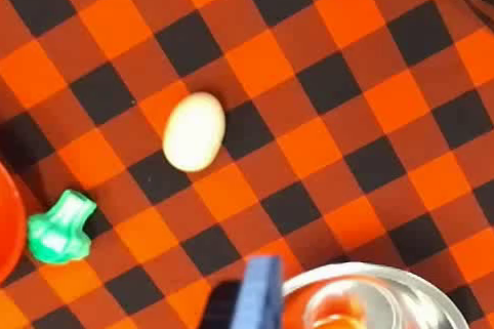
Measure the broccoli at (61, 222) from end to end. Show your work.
Physical size ≈ 5.8 cm
Opposite edges: (55, 264), (66, 191)
Apparent size = √((66 − 55)² + (264 − 191)²) = 74 px
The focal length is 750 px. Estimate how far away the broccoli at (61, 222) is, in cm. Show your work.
Distance from the camera = focal length × physical size / apparent size = 750 × 5.8 / 74 = 58.8 cm
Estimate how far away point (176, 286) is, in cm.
66.0
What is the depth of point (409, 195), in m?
0.63
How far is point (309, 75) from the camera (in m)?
0.58
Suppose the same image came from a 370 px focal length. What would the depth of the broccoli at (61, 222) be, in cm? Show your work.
Distance from the camera = focal length × physical size / apparent size = 370 × 5.8 / 74 = 29.0 cm
